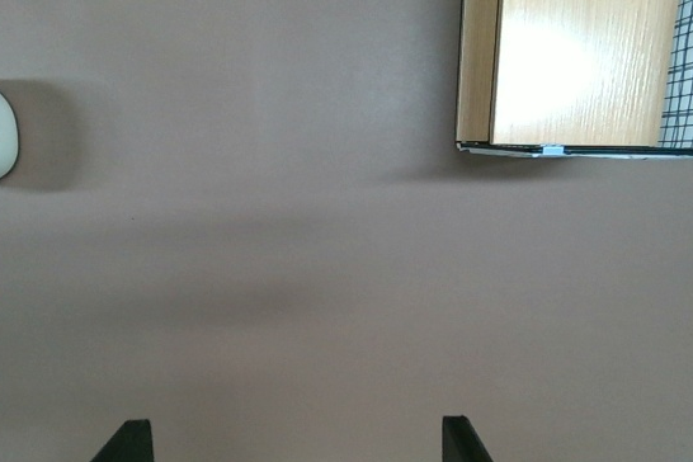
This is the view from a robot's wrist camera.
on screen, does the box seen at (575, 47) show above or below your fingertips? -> Above.
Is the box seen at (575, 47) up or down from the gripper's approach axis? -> Up.
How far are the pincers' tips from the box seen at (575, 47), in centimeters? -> 43.8 cm.
